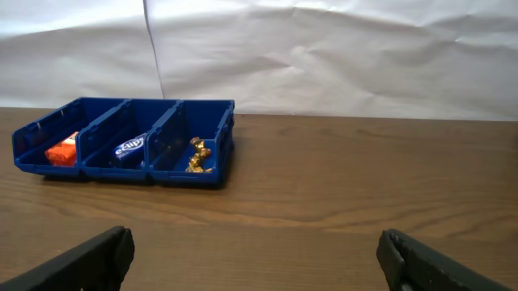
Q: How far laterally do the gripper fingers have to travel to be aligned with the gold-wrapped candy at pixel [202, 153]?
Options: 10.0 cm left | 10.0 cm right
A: 10.0 cm left
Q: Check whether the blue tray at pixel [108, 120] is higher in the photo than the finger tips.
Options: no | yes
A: yes
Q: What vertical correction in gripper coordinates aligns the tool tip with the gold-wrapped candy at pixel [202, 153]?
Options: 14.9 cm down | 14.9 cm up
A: 14.9 cm down
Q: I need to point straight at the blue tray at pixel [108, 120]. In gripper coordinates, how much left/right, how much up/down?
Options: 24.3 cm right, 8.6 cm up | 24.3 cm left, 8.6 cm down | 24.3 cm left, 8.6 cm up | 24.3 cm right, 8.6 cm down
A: 24.3 cm left, 8.6 cm down
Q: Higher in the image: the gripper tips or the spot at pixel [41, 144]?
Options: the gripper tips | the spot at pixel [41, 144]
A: the spot at pixel [41, 144]
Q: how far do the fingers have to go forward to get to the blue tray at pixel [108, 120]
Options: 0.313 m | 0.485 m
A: 0.313 m
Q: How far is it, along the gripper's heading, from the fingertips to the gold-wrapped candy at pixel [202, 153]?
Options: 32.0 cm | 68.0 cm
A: 32.0 cm
